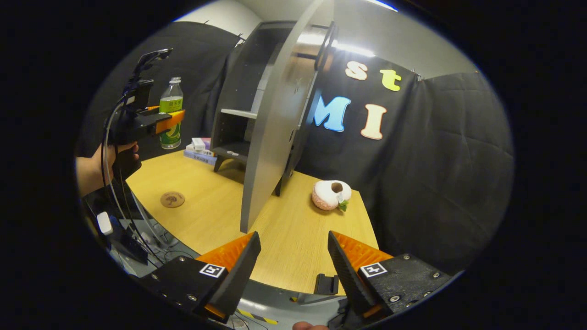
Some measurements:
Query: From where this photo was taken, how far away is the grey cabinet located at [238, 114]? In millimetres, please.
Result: Close to 511 millimetres.
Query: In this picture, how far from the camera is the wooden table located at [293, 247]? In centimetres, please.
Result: Depth: 34.6 centimetres.
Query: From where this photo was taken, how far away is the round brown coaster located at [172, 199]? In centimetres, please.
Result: About 35.4 centimetres.
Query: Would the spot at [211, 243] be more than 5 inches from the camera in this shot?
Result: Yes.
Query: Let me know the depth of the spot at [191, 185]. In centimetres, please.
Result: Its depth is about 46.8 centimetres.
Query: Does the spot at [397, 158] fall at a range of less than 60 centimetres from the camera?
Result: No.
